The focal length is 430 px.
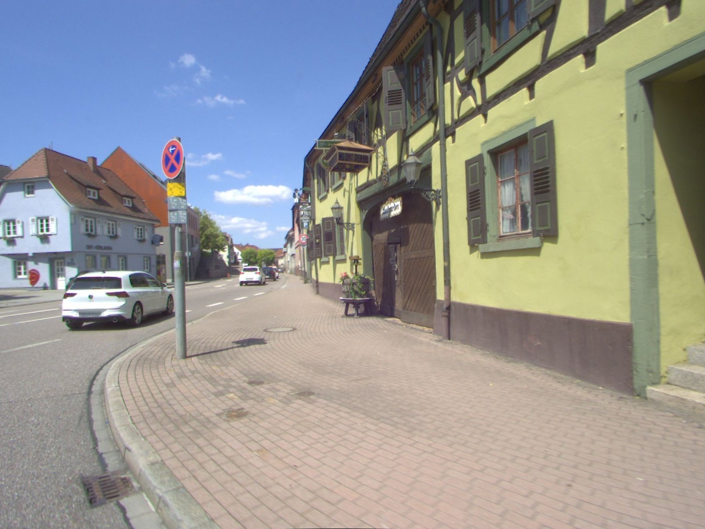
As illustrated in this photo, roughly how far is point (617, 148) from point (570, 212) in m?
0.86

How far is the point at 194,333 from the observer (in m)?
9.60

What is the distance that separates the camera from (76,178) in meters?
32.6

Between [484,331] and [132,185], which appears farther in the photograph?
[132,185]

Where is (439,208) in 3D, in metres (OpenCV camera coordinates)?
(1.64, -1.02, 8.28)

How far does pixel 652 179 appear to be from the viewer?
4.42 metres

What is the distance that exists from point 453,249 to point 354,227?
233 inches

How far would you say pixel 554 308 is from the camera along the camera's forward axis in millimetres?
5625

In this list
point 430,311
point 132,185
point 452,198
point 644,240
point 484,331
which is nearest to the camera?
point 644,240

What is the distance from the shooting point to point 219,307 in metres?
16.1

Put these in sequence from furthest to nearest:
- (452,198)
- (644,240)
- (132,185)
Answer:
(132,185)
(452,198)
(644,240)

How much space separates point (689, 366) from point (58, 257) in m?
36.4

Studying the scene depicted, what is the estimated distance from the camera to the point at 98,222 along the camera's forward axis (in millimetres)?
32558

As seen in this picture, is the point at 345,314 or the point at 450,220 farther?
the point at 345,314

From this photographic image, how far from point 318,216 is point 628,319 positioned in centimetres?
1482

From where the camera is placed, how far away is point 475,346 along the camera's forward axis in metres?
7.31

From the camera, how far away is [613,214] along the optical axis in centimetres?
480

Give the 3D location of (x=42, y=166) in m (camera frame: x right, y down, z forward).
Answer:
(-22.50, -6.84, 30.81)

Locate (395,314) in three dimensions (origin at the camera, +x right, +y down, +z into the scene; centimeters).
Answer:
(117, 130, 1176)

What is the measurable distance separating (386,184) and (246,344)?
5.20 m

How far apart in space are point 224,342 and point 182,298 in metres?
13.5

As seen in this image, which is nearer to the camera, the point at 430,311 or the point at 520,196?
the point at 520,196

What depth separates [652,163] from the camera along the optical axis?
14.6ft
